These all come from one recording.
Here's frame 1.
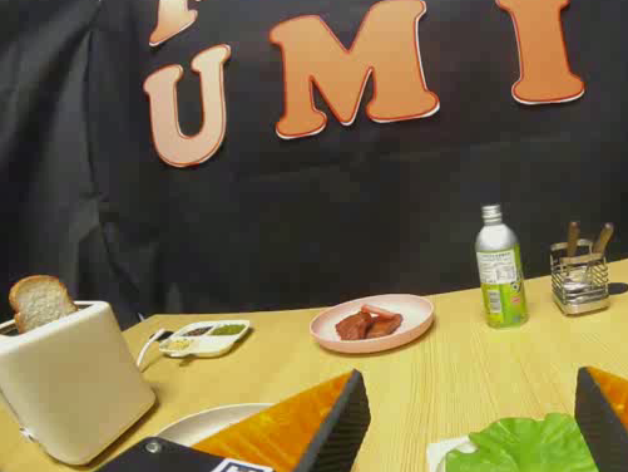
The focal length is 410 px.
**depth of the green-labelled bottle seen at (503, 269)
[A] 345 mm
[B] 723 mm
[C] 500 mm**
[C] 500 mm

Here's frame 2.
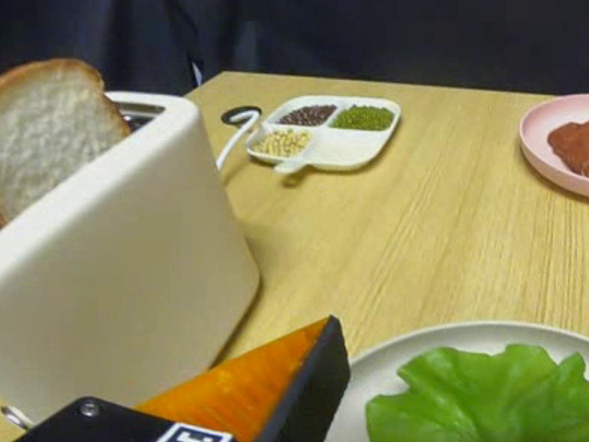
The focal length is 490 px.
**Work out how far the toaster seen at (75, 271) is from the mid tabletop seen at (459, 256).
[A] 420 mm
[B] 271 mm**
[B] 271 mm

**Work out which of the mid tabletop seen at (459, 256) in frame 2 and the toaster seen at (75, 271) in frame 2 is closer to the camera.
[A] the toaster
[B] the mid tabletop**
[A] the toaster

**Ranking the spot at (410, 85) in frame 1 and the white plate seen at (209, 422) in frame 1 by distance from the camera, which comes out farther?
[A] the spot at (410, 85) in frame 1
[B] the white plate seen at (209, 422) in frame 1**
[A] the spot at (410, 85) in frame 1

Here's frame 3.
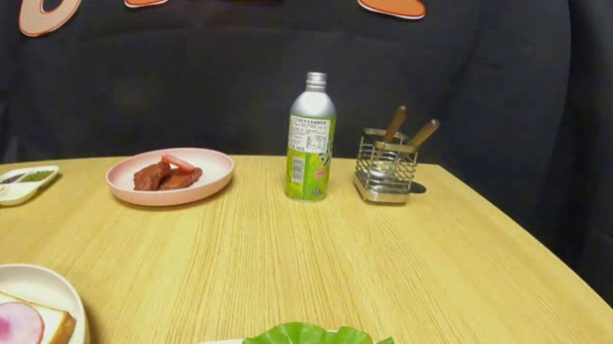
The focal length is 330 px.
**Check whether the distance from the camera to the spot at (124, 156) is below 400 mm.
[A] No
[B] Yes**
[A] No

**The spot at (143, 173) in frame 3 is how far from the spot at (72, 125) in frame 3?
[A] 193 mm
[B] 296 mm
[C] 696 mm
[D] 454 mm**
[D] 454 mm

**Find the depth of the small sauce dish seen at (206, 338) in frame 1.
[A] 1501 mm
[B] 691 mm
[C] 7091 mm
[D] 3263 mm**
[B] 691 mm

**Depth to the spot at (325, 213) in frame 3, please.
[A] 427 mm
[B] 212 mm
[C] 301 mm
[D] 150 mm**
[A] 427 mm

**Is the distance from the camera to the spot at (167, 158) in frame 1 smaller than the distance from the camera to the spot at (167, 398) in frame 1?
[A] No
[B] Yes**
[A] No

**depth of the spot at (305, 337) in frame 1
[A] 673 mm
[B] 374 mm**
[A] 673 mm

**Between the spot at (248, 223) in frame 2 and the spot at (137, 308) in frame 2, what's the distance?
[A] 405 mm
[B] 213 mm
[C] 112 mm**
[B] 213 mm

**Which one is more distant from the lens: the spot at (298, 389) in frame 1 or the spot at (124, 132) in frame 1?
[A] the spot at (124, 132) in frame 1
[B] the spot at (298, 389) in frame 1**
[A] the spot at (124, 132) in frame 1

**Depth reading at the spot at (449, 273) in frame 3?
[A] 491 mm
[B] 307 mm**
[B] 307 mm

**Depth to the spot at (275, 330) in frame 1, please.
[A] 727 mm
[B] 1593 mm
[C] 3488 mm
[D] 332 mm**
[A] 727 mm

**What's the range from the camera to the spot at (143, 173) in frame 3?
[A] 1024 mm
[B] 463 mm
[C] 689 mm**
[B] 463 mm

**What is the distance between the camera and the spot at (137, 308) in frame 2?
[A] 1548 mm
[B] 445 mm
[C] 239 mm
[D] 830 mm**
[C] 239 mm

